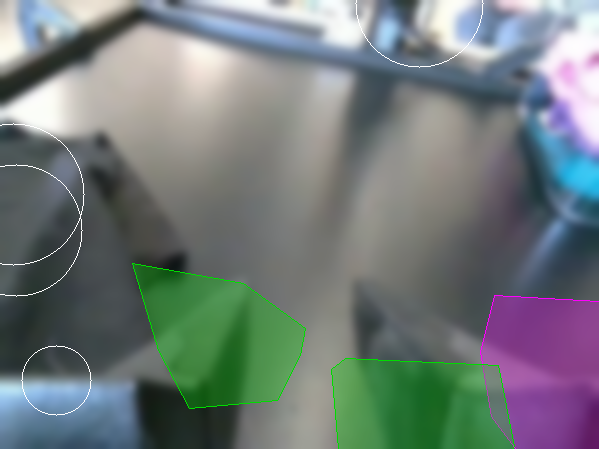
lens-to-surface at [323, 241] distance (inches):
12
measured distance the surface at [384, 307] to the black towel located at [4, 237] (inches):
9
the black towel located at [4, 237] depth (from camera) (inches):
9
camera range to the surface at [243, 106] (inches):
18
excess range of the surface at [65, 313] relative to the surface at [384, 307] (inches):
4
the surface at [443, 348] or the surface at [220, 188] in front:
surface at [443, 348]
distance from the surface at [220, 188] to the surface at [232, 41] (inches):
13
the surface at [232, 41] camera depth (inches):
23
